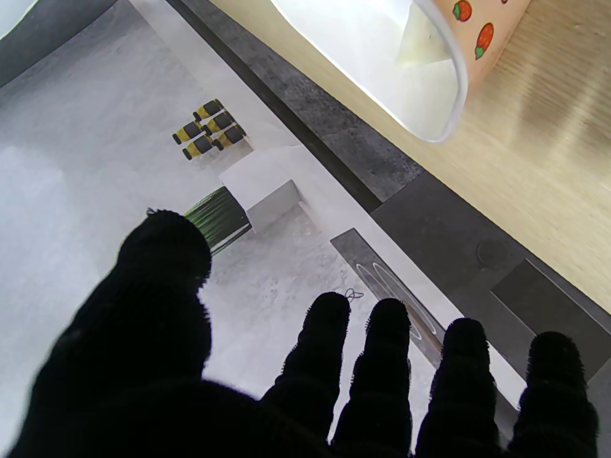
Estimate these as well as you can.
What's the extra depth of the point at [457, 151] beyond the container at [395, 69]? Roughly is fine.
11cm

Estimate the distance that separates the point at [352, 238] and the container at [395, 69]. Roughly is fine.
26cm

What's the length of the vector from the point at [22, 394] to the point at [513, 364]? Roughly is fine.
63cm

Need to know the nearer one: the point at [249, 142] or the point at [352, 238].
The point at [352, 238]

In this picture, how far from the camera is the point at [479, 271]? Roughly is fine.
40cm

